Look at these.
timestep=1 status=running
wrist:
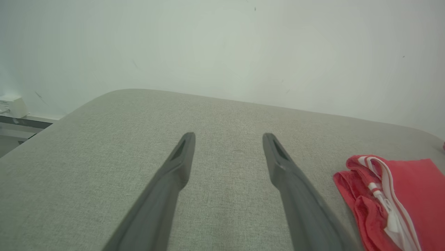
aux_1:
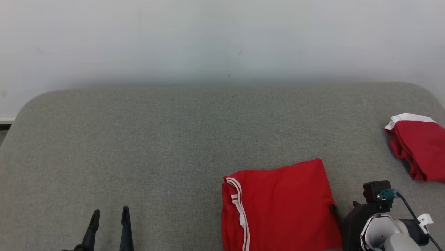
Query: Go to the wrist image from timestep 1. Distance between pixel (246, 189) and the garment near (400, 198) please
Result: around 7.5 inches
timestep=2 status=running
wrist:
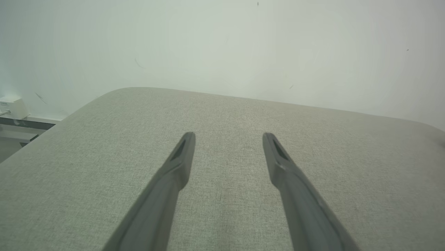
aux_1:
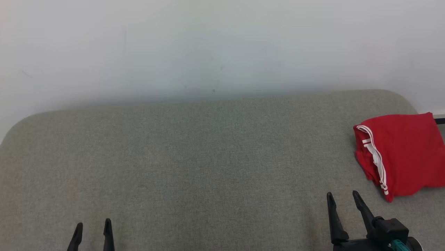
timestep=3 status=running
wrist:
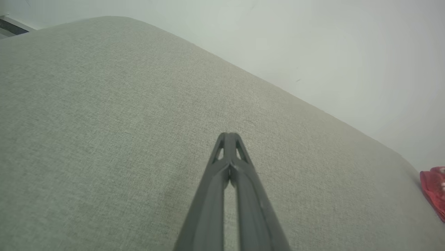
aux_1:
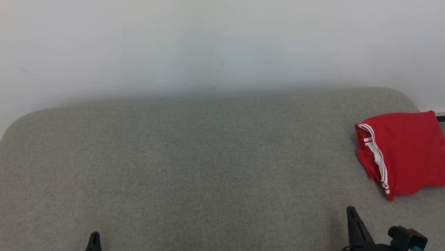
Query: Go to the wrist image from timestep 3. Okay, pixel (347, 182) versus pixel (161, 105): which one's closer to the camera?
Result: pixel (161, 105)
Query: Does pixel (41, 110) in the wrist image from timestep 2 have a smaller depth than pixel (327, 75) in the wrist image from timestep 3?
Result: nope
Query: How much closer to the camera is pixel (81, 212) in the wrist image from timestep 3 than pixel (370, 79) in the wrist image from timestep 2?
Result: 20.0 inches
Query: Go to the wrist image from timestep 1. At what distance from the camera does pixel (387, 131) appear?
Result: around 16.7 inches
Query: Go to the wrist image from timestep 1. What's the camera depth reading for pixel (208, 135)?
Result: around 12.1 inches
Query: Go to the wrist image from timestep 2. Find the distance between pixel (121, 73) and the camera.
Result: around 24.6 inches
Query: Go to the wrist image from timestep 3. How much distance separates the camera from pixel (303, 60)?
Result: around 23.2 inches
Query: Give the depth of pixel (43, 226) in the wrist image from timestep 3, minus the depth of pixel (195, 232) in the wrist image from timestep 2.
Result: -2.6 inches
